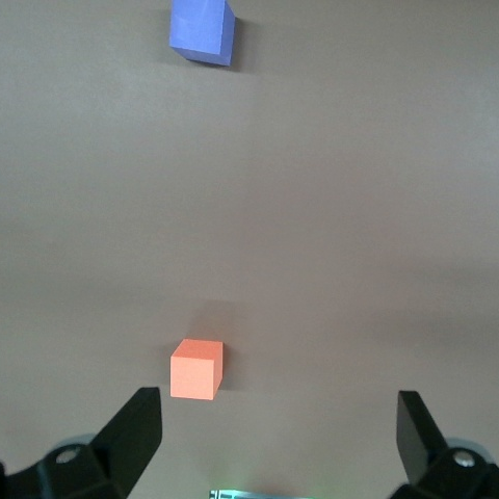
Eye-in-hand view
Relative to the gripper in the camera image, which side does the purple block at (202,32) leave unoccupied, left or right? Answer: Right
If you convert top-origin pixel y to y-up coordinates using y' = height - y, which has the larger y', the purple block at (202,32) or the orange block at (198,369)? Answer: The purple block
